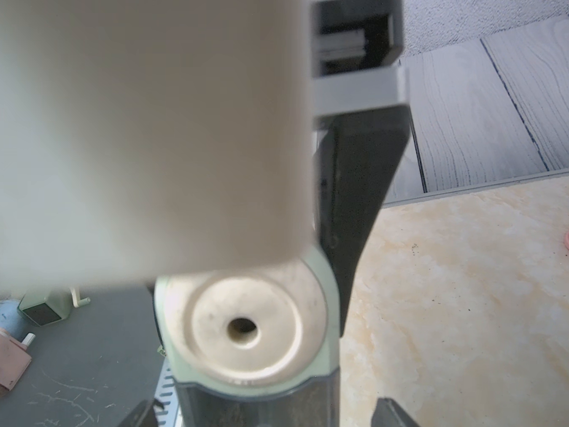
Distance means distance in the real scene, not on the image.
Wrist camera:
Prompt: I'd like to know the distance between pixel (481,240) and pixel (426,333). No need to be exact.
Response: 19 cm

Prompt: Tell me if pixel (426,333) is farther away than pixel (478,410). Write 1 for yes and 0 for no.
Response: 1

Prompt: depth from camera for pixel (535,69)
No need to be exact.
Response: 52 cm

Prompt: How far does the camera sit from pixel (481,240)? No need to be exact.
Response: 45 cm

Prompt: Pixel (301,383) — depth? No need to be exact.
Response: 8 cm

Prompt: Not the pixel distance, the real one: how far is pixel (301,383) from pixel (478,410)? No need to be exact.
Response: 31 cm

